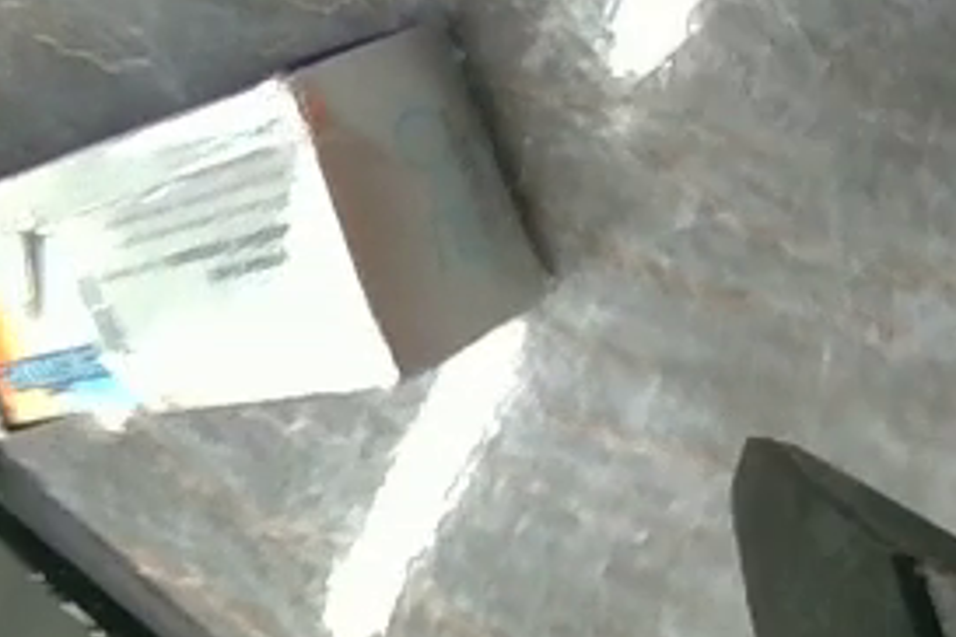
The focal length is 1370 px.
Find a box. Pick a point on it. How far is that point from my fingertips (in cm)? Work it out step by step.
Where the fingertips would meet: pixel (357, 471), depth ≈ 14.9 cm
Box: pixel (299, 239), depth ≈ 19.2 cm
Ahead = object depth − fingertip depth = 19.2 − 14.9 = 4.3 cm
Right of the fingertips ≈ -0.9 cm
Down from the fingertips ≈ -2.6 cm
Straight-line distance = √(ahead² + right² + down²) = √(4.3² + (-0.9)² + (-2.6)²) = 5.1 cm
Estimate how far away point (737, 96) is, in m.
0.190
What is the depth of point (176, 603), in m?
0.325
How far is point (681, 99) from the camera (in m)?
0.195
